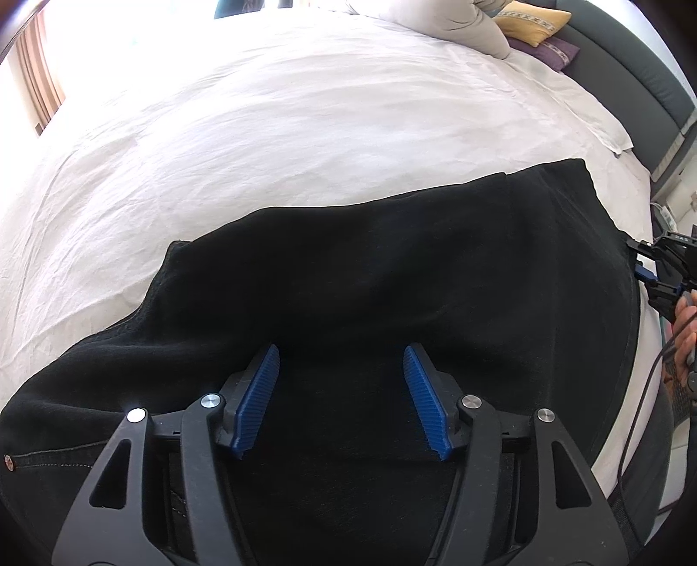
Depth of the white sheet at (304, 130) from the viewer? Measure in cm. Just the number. 23
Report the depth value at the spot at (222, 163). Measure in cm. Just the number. 20
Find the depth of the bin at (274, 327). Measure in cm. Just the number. Bin not found.
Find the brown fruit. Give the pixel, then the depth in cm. No brown fruit visible.
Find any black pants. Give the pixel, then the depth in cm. (392, 270), 14 centimeters
